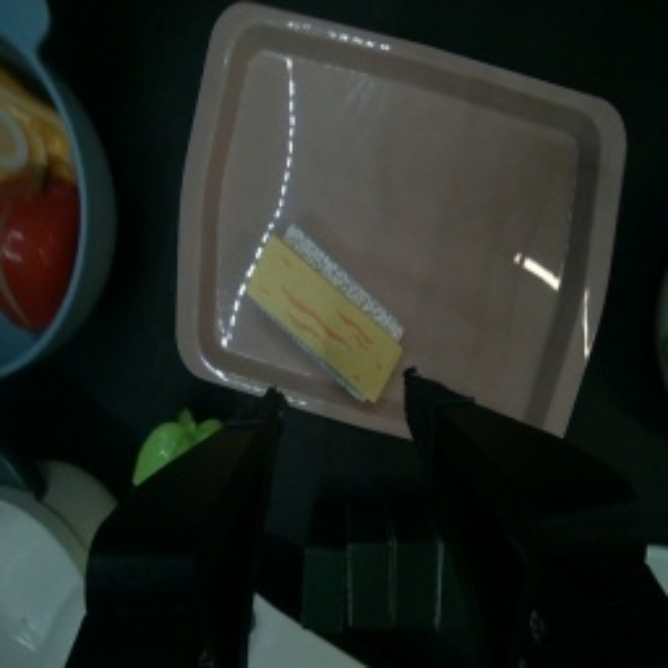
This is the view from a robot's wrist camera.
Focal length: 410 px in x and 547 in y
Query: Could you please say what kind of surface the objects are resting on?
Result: They are resting on a dark, nearly black surface.
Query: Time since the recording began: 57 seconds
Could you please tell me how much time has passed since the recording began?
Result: 57 seconds.
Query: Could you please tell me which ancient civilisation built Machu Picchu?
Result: Machu Picchu was built by the Inca civilisation.
Query: between the surface at <609, 517> and the surface at <129, 280> which is further from camera
Result: The surface at <129, 280>.
Query: i need the depth for the spot at <327, 311>
Result: Approx. 0.216 metres.
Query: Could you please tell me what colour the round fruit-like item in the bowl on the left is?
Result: The round fruit-like item in the bowl is red.
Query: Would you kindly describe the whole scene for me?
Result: A shallow pinkish tray holds a yellow rectangular block with wavy reddish-orange marks, and the dark jaws of a gripper reach in from the bottom. To the left is a blue-grey bowl containing red and yellow items, with a small bright green object below it. Some white objects are partly visible near the lower edges of the dimly lit photo.
